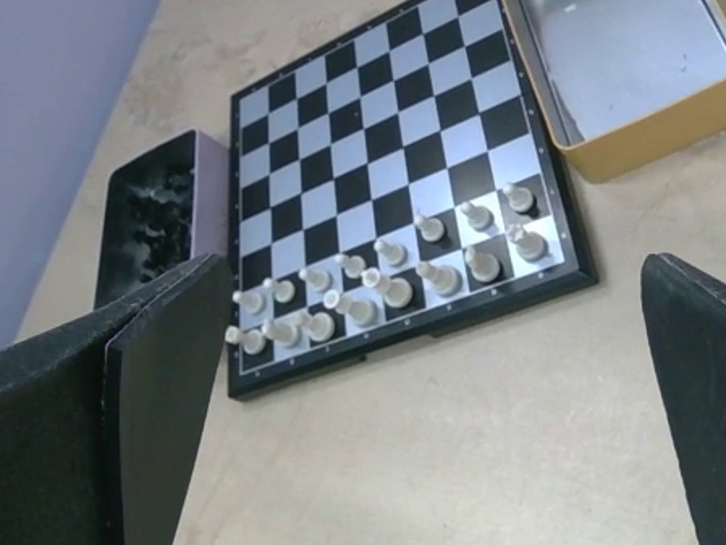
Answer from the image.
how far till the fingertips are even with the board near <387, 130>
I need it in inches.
roughly 11.5 inches
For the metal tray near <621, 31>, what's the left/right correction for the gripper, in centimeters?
right by 12.5 centimeters
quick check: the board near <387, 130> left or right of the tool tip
left
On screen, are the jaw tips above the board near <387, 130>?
no
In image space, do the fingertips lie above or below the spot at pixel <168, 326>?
above
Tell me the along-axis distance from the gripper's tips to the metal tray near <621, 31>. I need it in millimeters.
roughly 307 millimeters
